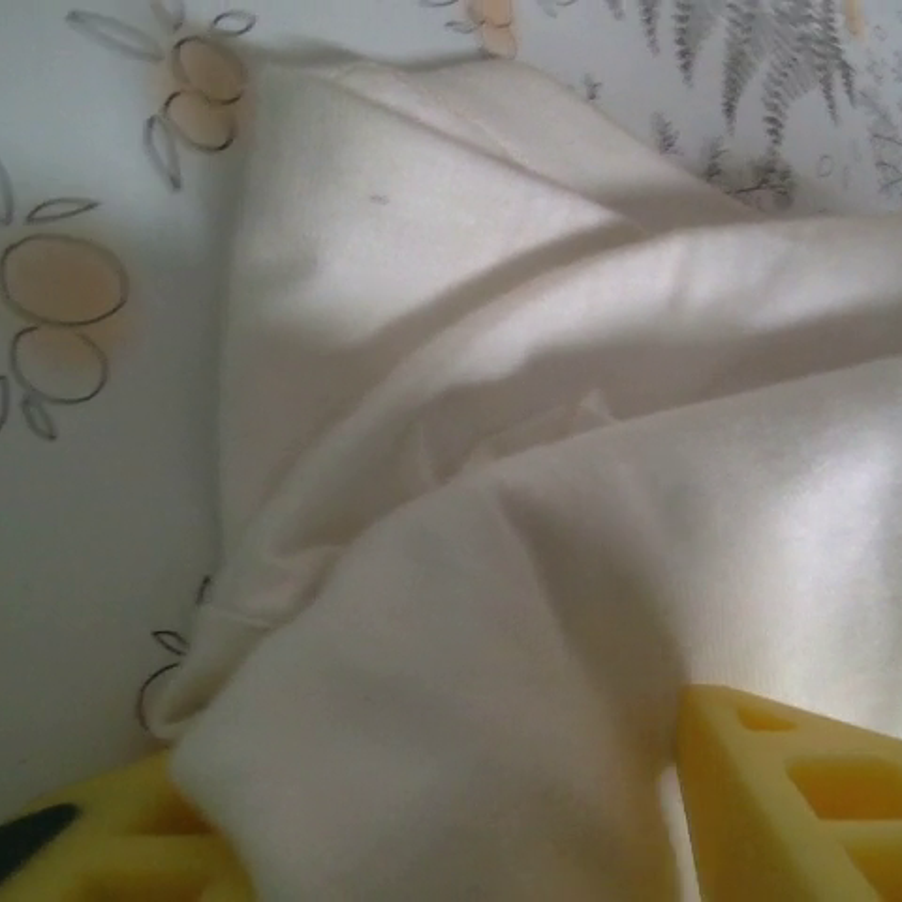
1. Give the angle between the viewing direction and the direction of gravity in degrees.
36
